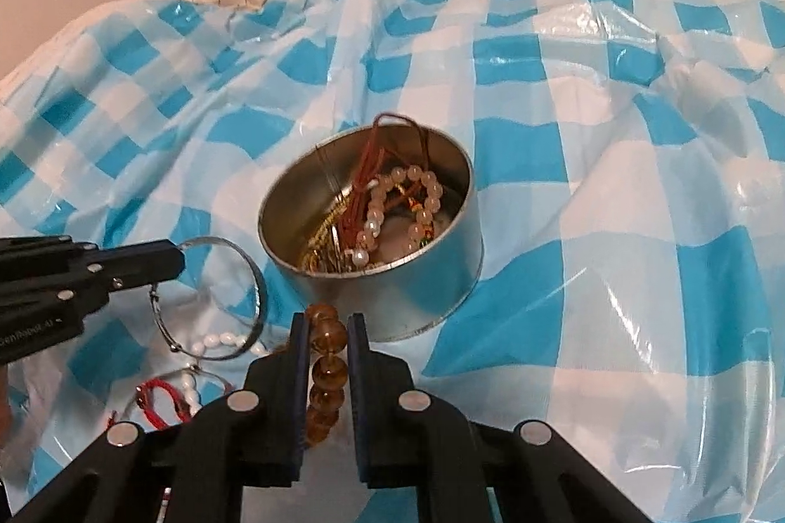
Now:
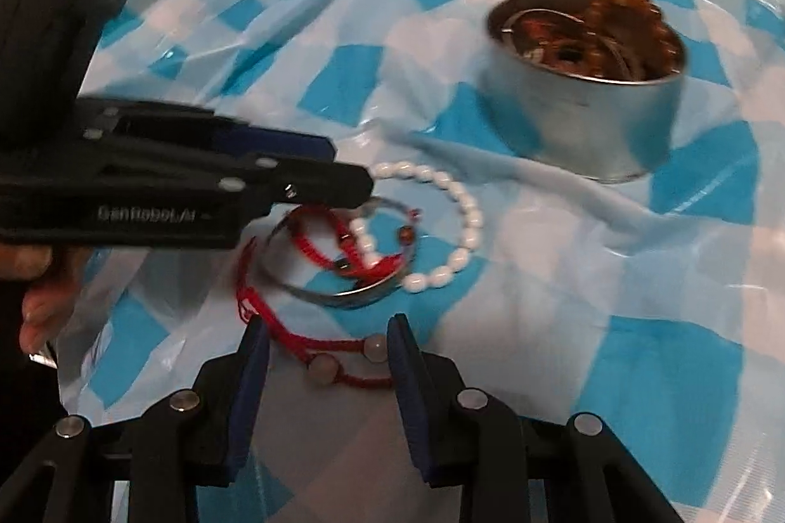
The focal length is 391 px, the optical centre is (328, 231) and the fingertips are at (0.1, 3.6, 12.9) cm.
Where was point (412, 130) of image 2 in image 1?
[231, 305]
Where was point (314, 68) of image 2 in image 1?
[166, 229]
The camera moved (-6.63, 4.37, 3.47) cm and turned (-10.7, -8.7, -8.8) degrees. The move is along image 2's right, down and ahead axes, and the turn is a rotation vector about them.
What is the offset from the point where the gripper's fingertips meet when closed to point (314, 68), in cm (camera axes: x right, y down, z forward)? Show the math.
Same point in image 1: (166, 229)
Lens distortion: too large to triangulate
Depth by eye: about 26.2 cm
Right of the camera: about -1.0 cm
Down from the camera: about -11.7 cm
Offset = (right, down, depth) - fingertips = (-1.0, -11.7, 26.2) - (0.1, 3.6, 12.9) = (-1.1, -15.3, 13.3) cm
Between the fingers? no
